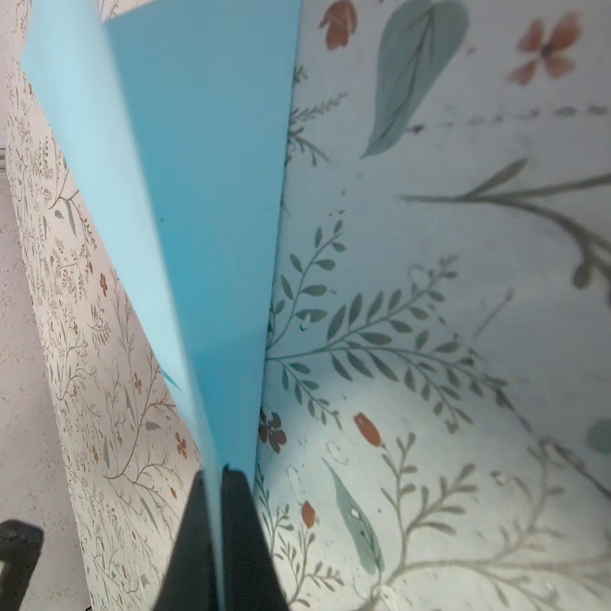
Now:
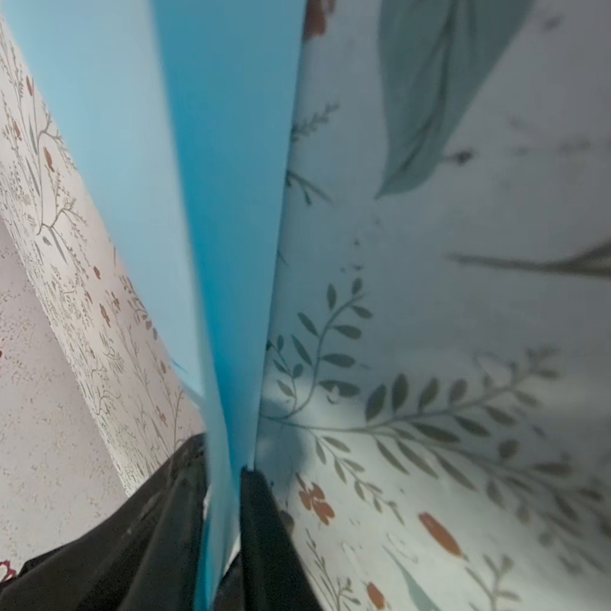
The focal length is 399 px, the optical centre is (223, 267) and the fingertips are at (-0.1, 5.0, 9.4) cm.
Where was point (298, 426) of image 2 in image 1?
[271, 359]
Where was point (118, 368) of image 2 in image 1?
[103, 339]
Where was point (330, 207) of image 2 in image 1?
[329, 166]
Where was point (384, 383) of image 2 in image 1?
[345, 304]
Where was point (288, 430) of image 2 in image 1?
[264, 366]
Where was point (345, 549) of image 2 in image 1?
[290, 473]
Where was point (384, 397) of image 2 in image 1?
[343, 315]
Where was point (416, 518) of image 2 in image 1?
[352, 420]
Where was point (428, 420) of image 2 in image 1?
[372, 329]
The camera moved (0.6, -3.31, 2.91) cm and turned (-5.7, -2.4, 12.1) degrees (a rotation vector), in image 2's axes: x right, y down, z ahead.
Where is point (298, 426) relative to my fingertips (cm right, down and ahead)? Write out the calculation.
Same point in image 1: (271, 359)
Lens distortion: small
With the camera's turn undone = (271, 359) rotated by (5.7, 2.4, -12.1) degrees = (301, 305)
Shift in y = 305 - 426 = -121 px
Pixels from centre = 305 - 267 = 38 px
Depth = (focal length · move down - pixels from centre · move ahead) / shift = (399 · (-3.31) - 38 · 2.91) / (-121) = (-1320.69 - 110.58) / (-121) = -1431.27 / (-121) = 11.8 cm
Right of the camera ≈ 2.2 cm
Down from the camera ≈ 4.4 cm
From the fingertips = (right, down, depth) - fingertips = (2.2, 4.4, 11.8) - (-0.1, 5.0, 9.4) = (2.3, -0.6, 2.4) cm
Between the fingers? no
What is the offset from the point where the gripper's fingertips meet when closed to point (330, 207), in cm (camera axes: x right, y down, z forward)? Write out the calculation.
Same point in image 1: (329, 166)
Lens distortion: small
With the camera's turn undone = (329, 166) rotated by (5.7, 2.4, -12.1) degrees = (322, 98)
Shift in y = 98 - 207 = -109 px
Pixels from centre = 98 - 267 = -169 px
Depth = (focal length · move down - pixels from centre · move ahead) / shift = (399 · (-3.31) - (-169) · 2.91) / (-109) = (-1320.69 - (-491.79)) / (-109) = -828.9 / (-109) = 7.6 cm
Right of the camera = (x - centre x) · depth / focal length = (330 - 223) · 7.6 / 399 = 2.0 cm
Down from the camera = (y - centre y) · depth / focal length = (207 - 267) · 7.6 / 399 = -1.1 cm
From the fingertips = (right, down, depth) - fingertips = (2.0, -1.1, 7.6) - (-0.1, 5.0, 9.4) = (2.1, -6.1, -1.8) cm
Between the fingers? no
